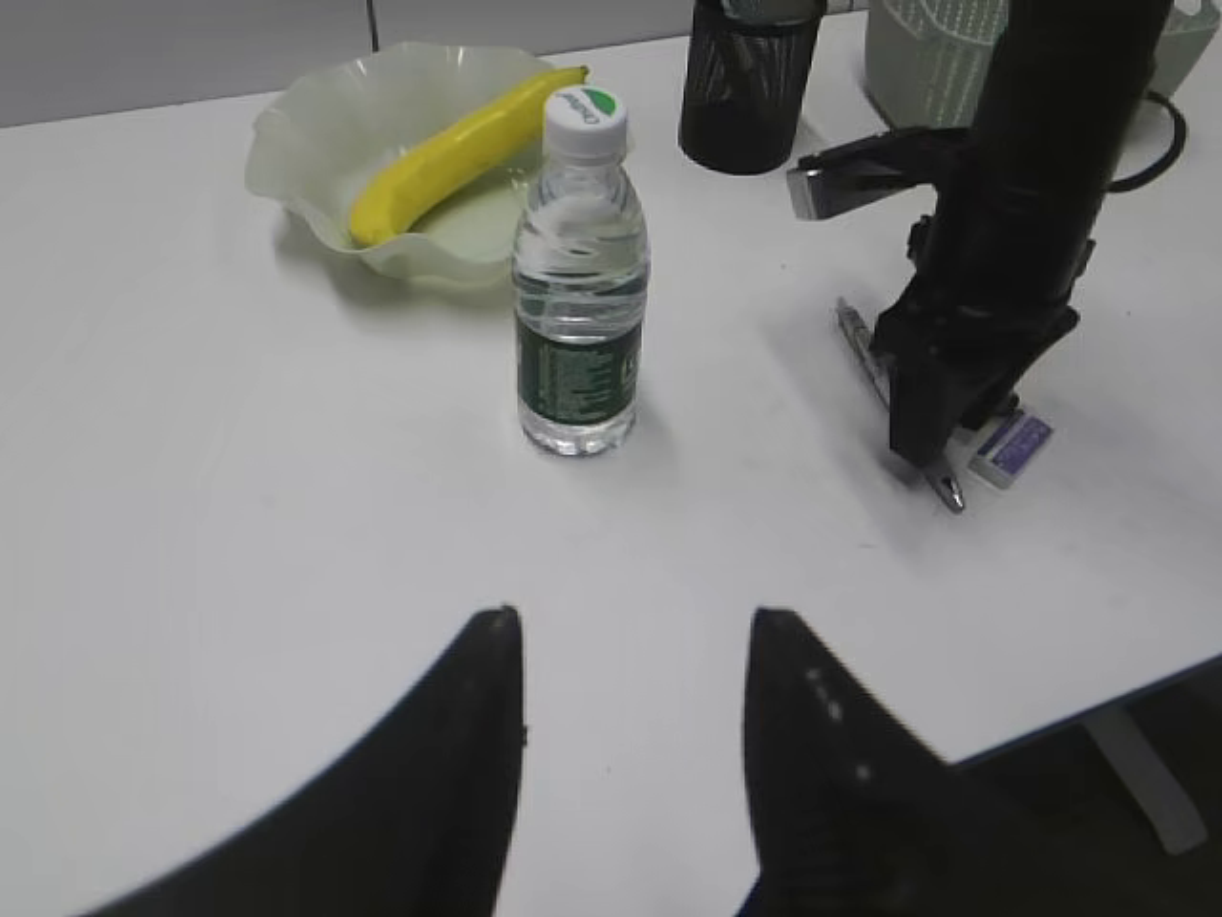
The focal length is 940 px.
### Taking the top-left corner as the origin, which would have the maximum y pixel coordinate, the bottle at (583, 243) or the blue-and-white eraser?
the blue-and-white eraser

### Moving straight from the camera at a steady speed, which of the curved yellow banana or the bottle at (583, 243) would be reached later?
the curved yellow banana

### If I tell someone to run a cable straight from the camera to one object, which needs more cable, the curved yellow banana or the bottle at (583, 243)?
the curved yellow banana

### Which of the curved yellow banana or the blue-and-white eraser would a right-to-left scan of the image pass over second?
the curved yellow banana

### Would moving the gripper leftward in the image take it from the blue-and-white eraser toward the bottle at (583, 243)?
yes

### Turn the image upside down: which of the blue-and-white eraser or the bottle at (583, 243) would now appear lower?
the bottle

